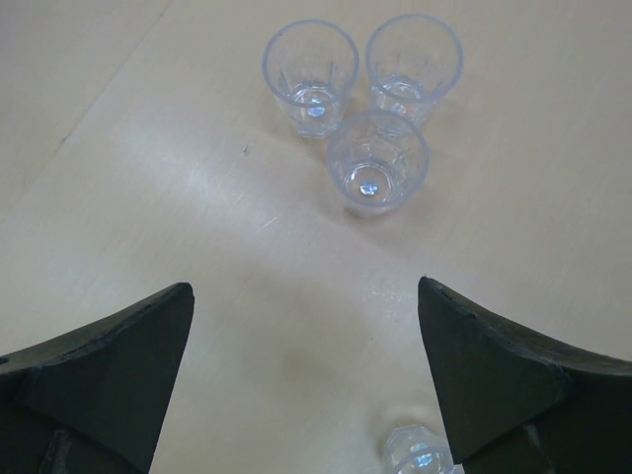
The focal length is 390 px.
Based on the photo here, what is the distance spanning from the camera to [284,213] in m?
0.31

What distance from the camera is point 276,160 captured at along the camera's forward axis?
32.0cm

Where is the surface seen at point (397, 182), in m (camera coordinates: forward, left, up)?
(0.307, -0.063, 0.045)

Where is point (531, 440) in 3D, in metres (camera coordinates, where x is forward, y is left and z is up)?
(0.071, -0.039, -0.037)

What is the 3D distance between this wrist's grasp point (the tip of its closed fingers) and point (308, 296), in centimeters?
15.4

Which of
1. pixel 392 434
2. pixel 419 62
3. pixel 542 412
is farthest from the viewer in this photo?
pixel 419 62

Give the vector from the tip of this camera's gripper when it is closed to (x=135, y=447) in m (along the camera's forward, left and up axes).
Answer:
(-0.047, 0.043, -0.036)

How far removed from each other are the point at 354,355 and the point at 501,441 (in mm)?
216

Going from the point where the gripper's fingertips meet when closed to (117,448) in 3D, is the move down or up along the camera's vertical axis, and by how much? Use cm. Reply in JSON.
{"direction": "down", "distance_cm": 3.1}

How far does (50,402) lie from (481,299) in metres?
0.29

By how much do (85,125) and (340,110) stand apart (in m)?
0.22

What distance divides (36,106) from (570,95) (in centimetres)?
45.5

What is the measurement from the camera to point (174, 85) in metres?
0.33

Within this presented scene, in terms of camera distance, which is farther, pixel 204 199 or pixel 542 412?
pixel 204 199

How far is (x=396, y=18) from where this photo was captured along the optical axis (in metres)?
0.26

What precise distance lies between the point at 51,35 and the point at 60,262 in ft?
0.68

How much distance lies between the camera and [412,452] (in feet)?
0.92

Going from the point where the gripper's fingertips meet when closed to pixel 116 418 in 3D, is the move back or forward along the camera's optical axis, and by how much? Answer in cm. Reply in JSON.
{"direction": "back", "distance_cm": 5.7}

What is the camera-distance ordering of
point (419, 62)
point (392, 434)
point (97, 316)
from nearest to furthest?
point (392, 434)
point (97, 316)
point (419, 62)

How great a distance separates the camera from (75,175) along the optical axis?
323mm

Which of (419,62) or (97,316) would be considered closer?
(97,316)

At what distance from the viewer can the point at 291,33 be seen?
267mm

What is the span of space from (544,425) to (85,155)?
36.4 cm

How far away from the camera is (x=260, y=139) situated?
0.32 metres

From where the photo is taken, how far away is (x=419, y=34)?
289mm

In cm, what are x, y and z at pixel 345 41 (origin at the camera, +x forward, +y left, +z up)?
(27.0, -1.9, 13.8)
